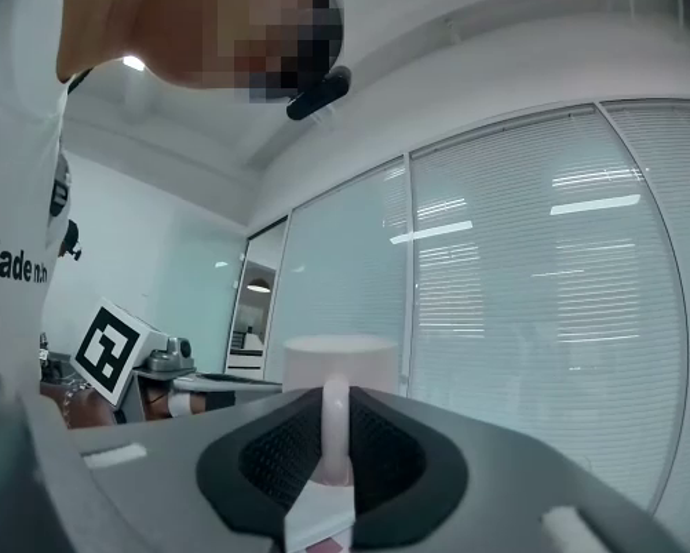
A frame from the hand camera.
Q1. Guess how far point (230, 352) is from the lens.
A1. about 235.9 centimeters

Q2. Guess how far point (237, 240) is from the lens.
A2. about 267.5 centimeters

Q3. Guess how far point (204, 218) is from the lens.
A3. about 237.9 centimeters

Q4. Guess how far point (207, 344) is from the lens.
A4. about 221.5 centimeters

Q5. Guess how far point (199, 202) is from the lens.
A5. about 235.7 centimeters

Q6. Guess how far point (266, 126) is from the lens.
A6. about 227.1 centimeters

